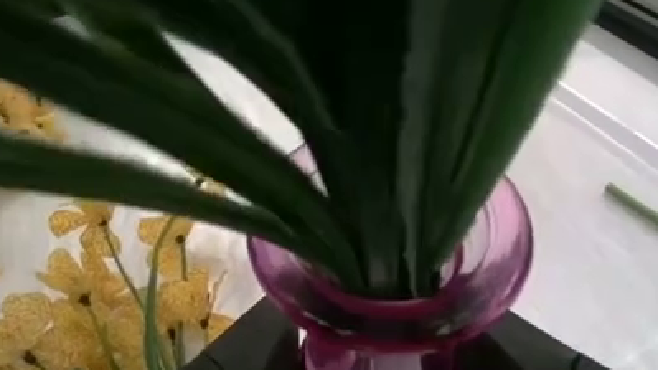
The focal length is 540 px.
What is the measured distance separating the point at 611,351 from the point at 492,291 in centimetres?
14.9

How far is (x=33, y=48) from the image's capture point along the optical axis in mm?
48

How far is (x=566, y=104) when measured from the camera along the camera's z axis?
0.943 feet

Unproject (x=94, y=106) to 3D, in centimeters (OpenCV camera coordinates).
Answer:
(-2.2, -0.7, 5.1)

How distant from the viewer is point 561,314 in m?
0.201

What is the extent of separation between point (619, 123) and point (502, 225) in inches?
9.17

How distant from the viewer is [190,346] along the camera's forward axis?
17.9 centimetres

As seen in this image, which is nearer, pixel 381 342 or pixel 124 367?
pixel 381 342

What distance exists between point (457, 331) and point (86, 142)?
10.36 inches

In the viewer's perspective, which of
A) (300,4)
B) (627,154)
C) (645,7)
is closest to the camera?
(300,4)

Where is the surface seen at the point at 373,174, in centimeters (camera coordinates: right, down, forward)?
(0.5, -0.1, 6.1)

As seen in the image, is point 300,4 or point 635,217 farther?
point 635,217

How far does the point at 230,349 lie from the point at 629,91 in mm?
290

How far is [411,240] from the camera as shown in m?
0.066

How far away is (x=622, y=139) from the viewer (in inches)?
10.49

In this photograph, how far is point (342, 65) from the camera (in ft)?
0.179

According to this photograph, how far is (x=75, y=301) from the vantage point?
165 millimetres
